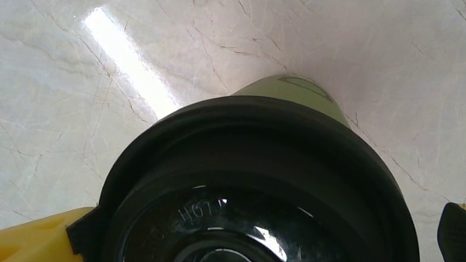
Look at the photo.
The horizontal offset in the image from the tool tip to the black lid near (256, 215) is 4 millimetres left.
The TCP must translate sideways to align with the takeout coffee near (256, 173), by 4 millimetres left.
Seen from the camera, the takeout coffee near (256, 173) lies at a depth of 71 millimetres.
